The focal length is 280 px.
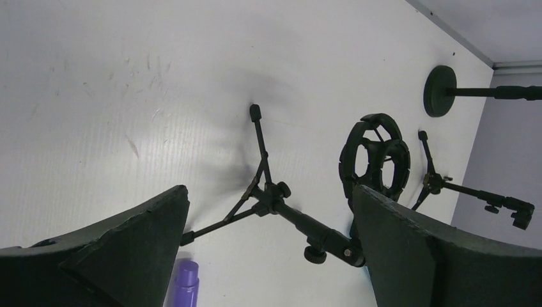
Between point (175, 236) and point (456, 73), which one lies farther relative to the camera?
point (456, 73)

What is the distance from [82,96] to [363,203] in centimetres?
27.4

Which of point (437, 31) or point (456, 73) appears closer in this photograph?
point (437, 31)

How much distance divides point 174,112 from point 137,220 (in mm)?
242

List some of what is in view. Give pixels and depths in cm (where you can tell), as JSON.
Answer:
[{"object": "clip", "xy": [441, 185], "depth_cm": 61.3}, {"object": "round-base stand", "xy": [441, 89], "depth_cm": 58.3}, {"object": "ring shock mount", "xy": [374, 160]}]

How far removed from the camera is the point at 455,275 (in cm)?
6.6

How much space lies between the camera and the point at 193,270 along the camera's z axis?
1.124ft

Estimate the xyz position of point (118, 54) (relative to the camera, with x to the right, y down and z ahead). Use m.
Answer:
(-0.156, -0.102, 0.274)

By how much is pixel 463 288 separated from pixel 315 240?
0.20m

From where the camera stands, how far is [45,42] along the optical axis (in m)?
0.24

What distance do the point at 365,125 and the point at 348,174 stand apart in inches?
1.76

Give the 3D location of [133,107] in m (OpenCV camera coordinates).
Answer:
(-0.149, -0.052, 0.289)

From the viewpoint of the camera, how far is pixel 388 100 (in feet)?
1.70

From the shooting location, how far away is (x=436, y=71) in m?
0.57

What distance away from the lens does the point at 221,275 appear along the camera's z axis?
39.2cm

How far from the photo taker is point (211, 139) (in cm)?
34.4

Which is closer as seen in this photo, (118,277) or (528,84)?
(118,277)

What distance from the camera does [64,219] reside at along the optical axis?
276 mm
